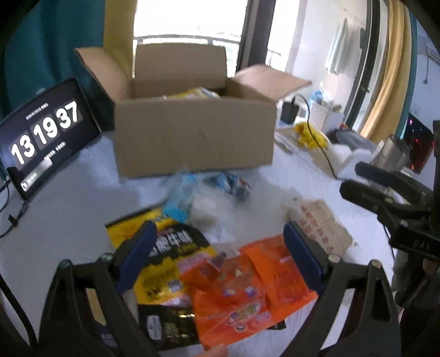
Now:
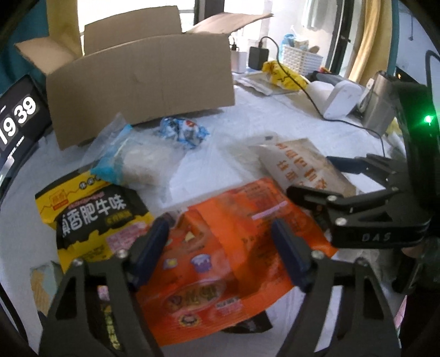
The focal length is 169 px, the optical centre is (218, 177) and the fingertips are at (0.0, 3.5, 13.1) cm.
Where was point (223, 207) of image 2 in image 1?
[262, 252]
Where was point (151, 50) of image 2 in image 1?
[217, 111]
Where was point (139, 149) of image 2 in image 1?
[206, 199]
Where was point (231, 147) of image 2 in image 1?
[267, 202]
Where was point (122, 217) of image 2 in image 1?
[190, 248]
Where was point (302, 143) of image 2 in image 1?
[318, 203]
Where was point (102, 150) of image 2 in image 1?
[169, 192]
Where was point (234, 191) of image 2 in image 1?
[269, 240]
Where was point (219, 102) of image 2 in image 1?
[261, 161]
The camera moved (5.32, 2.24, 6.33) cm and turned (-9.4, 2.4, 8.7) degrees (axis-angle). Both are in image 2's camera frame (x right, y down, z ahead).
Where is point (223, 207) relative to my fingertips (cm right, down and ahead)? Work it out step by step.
Match in image 1: (262, 252)
Lens distortion: too large to triangulate
Depth by eye ≈ 11.9 cm
Right of the camera = (x - centre x) · depth / focal length = (223 - 218) · 11.9 / 169 = 0.4 cm
Down from the camera = (y - centre y) · depth / focal length = (207 - 177) · 11.9 / 169 = 2.1 cm
From the fingertips = (right, down, depth) - fingertips = (0.4, 2.1, 11.9) - (0.0, 3.5, 13.1) = (0.4, -1.4, -1.2) cm
Between the fingers? maybe
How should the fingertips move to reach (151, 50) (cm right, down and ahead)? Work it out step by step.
Match in image 1: (217, 111)
Lens distortion: too large to triangulate
Depth by eye ≈ 15.0 cm
Right of the camera ≈ -8.1 cm
Down from the camera ≈ -15.5 cm
From the fingertips = (right, down, depth) - fingertips = (-8.1, -15.5, 15.0) - (0.0, 3.5, 13.1) = (-8.1, -19.0, 1.9) cm
Between the fingers? no
